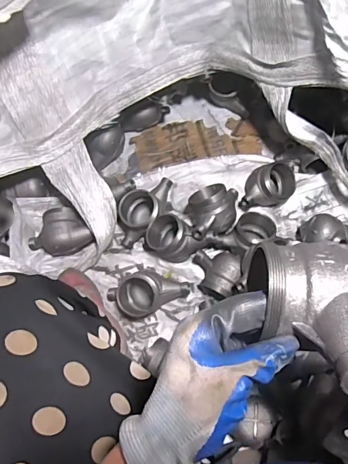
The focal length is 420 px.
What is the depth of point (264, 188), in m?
0.856
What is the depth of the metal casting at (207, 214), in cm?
85.5
